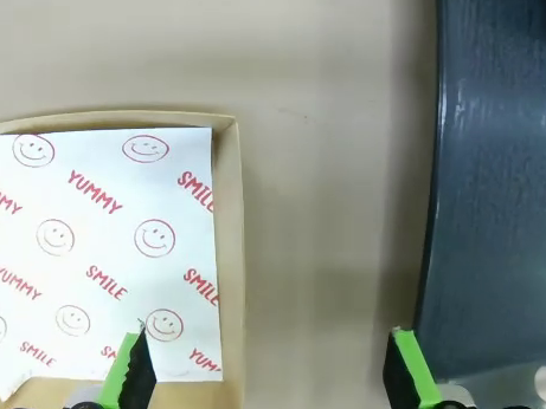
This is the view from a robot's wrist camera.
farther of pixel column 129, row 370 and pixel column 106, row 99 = Pixel column 106, row 99
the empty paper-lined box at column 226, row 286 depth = 182 mm
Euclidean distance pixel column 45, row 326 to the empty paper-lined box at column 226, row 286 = 94 mm
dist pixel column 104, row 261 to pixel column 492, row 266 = 184 mm
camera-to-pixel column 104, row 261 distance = 178 mm
